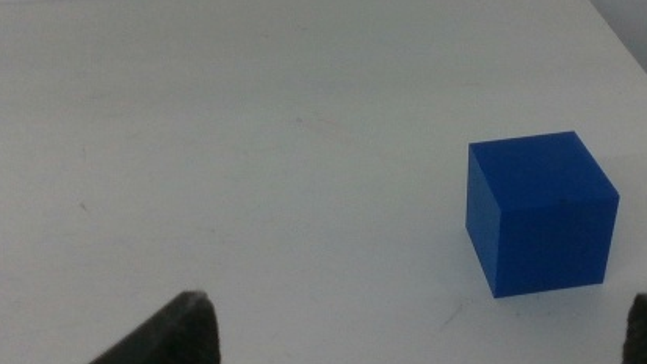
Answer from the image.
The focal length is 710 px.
Question: How far are you from the blue cube? Measure from the fingertips. Answer in cm. Number only.
Answer: 18.4

